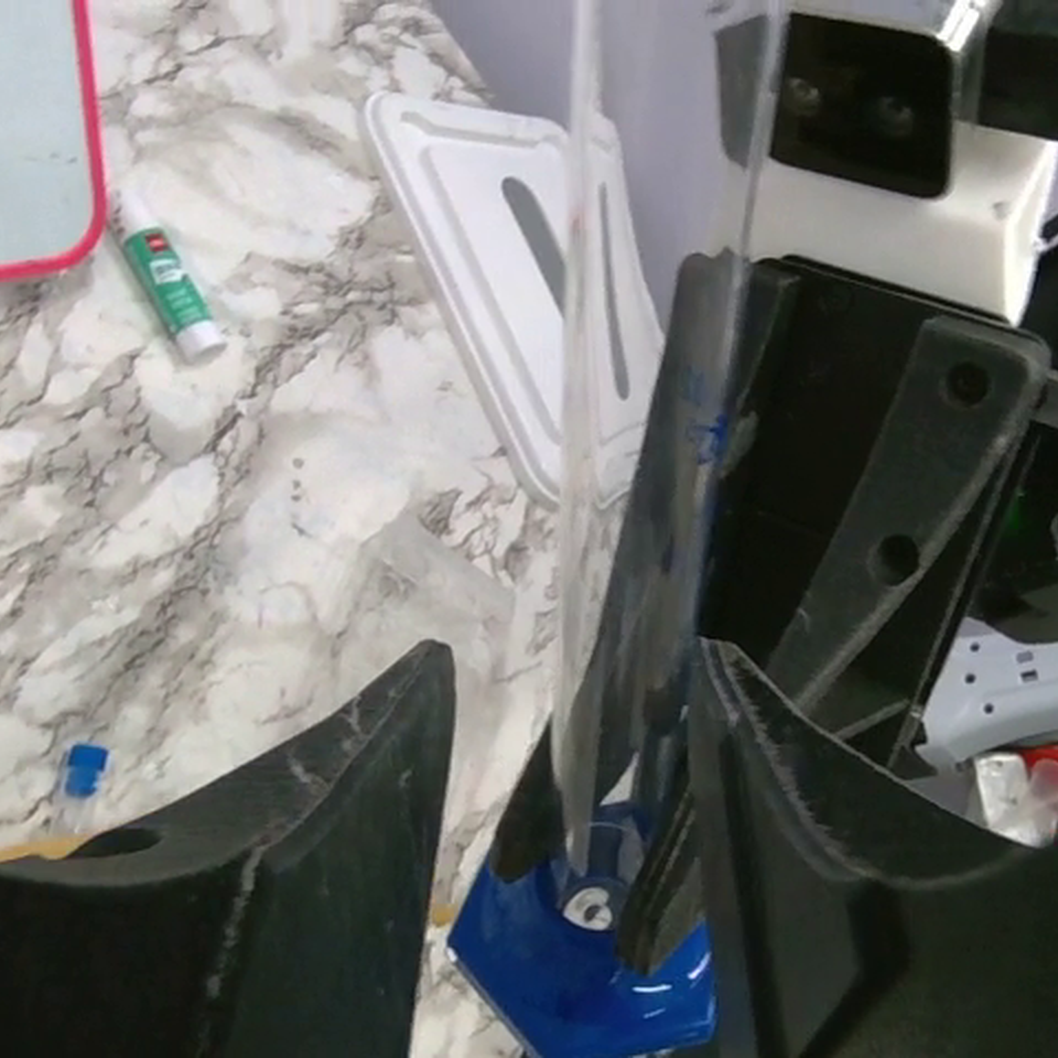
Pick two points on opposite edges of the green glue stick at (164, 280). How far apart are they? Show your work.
Actual size ≈ 8.3 cm
Edges: (115, 193), (206, 354)
Apparent size = √((206 − 115)² + (354 − 193)²) = 185 px
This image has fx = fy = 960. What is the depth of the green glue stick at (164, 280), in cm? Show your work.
Depth = focal length × actual size ÷ apparent size = 960 × 8.3 ÷ 185 = 43.1 cm
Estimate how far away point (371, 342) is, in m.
0.533
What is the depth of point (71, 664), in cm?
36.0
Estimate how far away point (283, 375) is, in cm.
48.1
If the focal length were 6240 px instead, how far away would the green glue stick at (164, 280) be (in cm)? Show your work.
Depth = focal length × actual size ÷ apparent size = 6240 × 8.3 ÷ 185 = 280.0 cm
